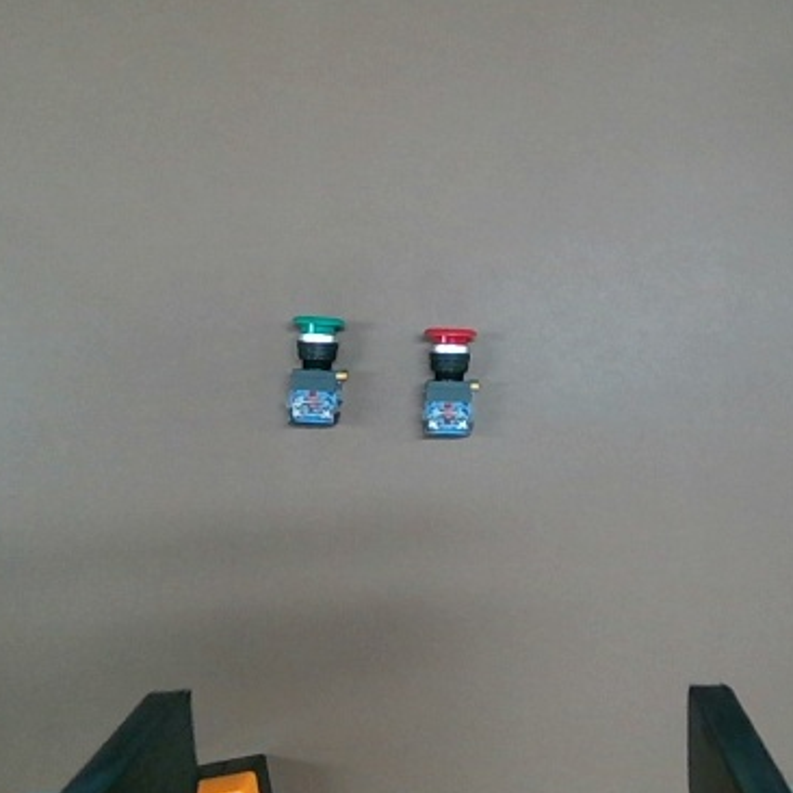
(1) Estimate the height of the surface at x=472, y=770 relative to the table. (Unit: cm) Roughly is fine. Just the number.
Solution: 0
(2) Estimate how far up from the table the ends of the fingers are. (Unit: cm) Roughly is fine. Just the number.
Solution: 47
